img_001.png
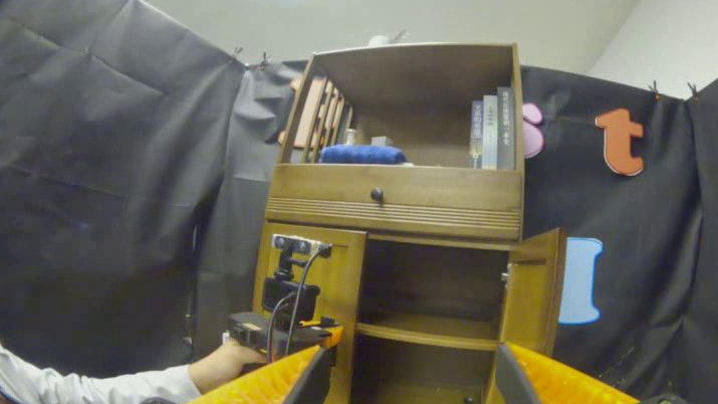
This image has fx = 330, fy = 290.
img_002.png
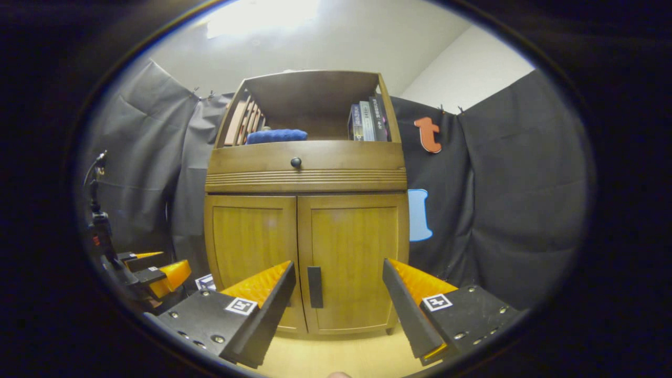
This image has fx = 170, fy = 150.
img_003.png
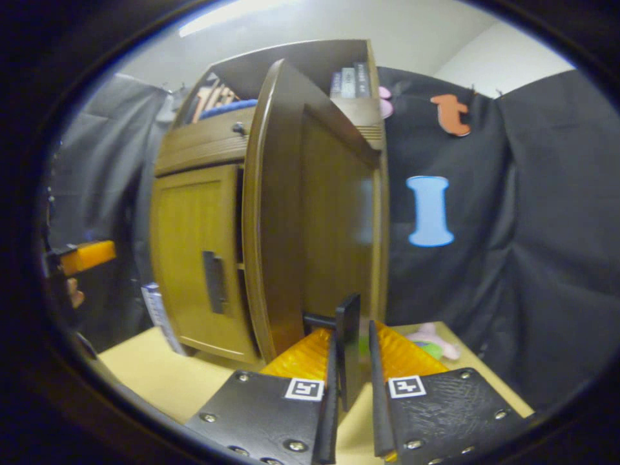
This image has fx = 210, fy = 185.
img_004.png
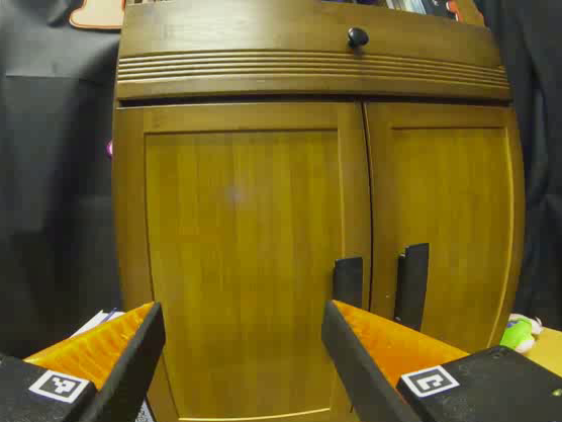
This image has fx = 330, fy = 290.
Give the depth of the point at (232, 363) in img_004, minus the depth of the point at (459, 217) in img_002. -39.5 centimetres
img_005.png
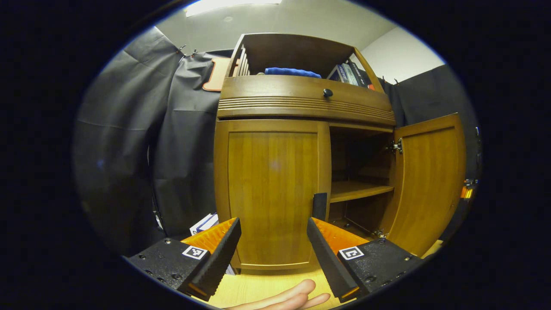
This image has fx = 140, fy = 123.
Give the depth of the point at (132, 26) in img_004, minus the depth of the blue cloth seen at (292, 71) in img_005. -5.2 centimetres
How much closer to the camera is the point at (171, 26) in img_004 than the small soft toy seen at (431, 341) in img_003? 8.3 centimetres
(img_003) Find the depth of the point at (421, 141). around 61.4 centimetres
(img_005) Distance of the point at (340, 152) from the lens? around 64.5 centimetres
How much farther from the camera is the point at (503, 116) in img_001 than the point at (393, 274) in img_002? 53.9 centimetres
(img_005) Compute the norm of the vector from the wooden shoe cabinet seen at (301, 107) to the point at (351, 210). around 62.2 centimetres
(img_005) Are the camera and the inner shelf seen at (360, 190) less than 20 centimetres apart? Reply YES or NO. NO
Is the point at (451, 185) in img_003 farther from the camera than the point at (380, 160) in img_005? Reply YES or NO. YES
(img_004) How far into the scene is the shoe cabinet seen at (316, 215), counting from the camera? around 33.2 centimetres
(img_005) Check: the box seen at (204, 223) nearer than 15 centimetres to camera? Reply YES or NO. NO
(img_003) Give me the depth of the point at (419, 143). around 61.6 centimetres
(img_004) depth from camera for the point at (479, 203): around 37.8 centimetres
